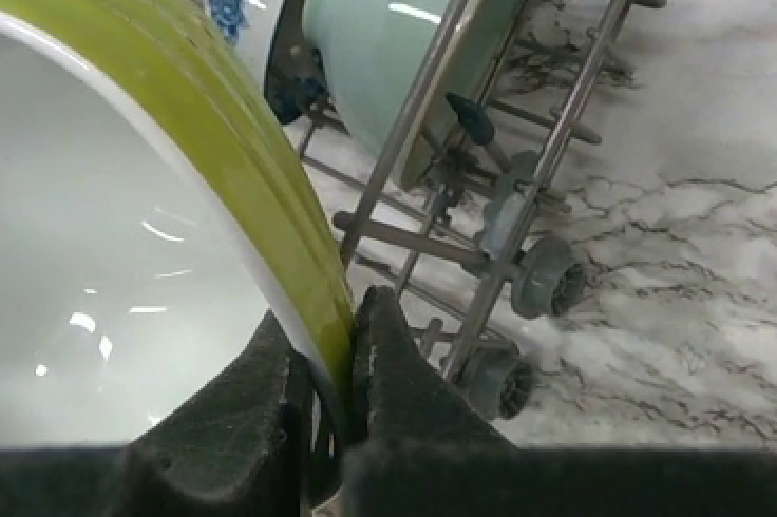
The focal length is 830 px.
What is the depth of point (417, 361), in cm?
10.3
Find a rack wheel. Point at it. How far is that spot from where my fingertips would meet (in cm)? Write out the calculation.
Where the fingertips would meet: at (349, 304), depth ≈ 14.9 cm
Rack wheel: at (552, 279), depth ≈ 32.3 cm
Forward = object depth − fingertip depth = 32.3 − 14.9 = 17.4 cm
Right of the fingertips ≈ 7.2 cm
Down from the fingertips ≈ 1.3 cm
Total distance = √(forward² + right² + down²) = √(17.4² + 7.2² + 1.3²) = 18.9 cm
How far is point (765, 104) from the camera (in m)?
0.324
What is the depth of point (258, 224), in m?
0.110
